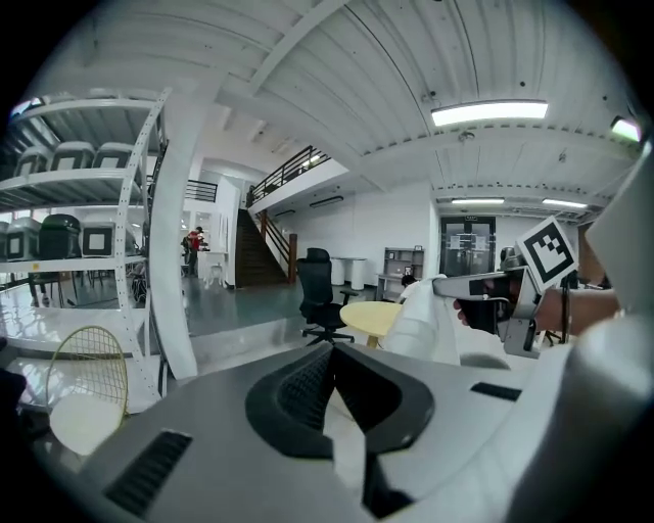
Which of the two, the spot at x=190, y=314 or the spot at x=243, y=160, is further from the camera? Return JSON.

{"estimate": "spot at x=243, y=160"}

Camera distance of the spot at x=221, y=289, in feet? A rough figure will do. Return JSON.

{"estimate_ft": 9}

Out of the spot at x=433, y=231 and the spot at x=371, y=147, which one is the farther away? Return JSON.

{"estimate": "spot at x=433, y=231"}

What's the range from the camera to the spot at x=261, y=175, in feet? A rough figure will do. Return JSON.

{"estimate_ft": 22}

